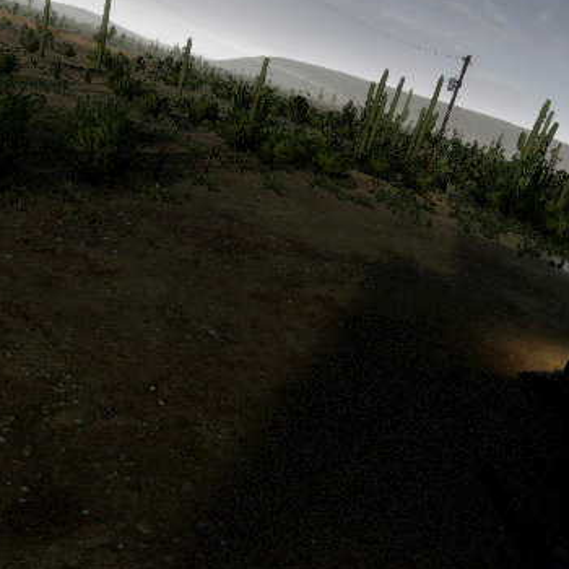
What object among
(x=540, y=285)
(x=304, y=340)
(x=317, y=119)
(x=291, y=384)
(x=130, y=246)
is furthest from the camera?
(x=317, y=119)

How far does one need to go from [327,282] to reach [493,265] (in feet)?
31.9

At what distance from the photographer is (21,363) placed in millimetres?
5836

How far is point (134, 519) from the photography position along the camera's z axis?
443cm

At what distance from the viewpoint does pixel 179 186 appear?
15.8 m

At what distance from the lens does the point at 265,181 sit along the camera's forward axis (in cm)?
1894

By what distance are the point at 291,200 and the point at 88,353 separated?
12774mm

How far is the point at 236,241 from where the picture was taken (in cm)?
1214

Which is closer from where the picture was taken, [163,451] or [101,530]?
[101,530]

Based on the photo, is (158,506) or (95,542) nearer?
(95,542)

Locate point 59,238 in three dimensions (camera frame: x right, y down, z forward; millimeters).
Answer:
(-4027, -878, 9558)

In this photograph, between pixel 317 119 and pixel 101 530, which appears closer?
pixel 101 530

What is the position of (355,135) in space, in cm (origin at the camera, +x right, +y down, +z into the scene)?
(848, -1786, 6028)

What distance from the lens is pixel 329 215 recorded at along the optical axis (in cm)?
1801

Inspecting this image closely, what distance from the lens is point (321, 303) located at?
9.62 m

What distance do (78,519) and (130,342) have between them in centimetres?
271

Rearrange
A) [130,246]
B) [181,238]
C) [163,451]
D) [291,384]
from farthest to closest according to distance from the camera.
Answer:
[181,238]
[130,246]
[291,384]
[163,451]

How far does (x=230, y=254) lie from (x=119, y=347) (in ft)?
15.6

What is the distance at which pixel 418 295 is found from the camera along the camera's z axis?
37.5ft

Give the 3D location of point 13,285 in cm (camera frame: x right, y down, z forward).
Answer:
(-377, -3, 752)

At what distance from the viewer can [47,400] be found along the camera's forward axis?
5.48m

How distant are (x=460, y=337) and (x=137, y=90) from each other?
34.3m

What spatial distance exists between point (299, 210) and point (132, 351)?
446 inches
